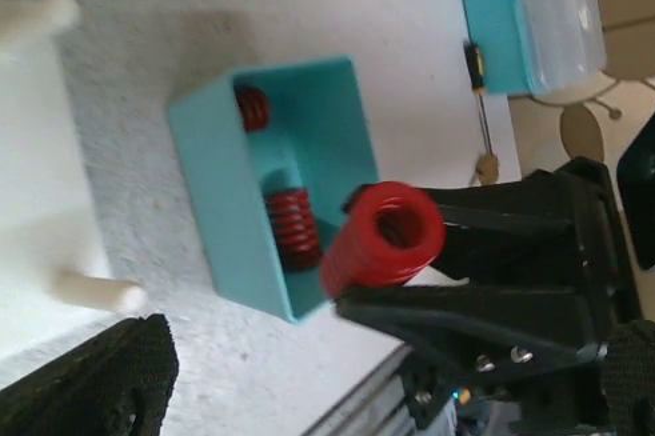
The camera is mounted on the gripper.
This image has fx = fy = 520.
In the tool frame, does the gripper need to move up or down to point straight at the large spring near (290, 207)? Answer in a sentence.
You'd move down.

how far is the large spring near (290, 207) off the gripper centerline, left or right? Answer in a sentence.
My estimate is 7.3 centimetres to the left.

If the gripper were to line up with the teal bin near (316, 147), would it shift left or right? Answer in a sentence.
I'd say left.

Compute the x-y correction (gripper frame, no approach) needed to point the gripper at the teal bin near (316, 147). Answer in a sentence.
You'd move 5.8 centimetres to the left and 8.0 centimetres down.

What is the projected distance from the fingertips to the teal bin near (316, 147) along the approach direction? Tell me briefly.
Approx. 27.6 centimetres.

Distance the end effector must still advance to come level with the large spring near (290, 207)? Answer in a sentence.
I'd say 23.8 centimetres.

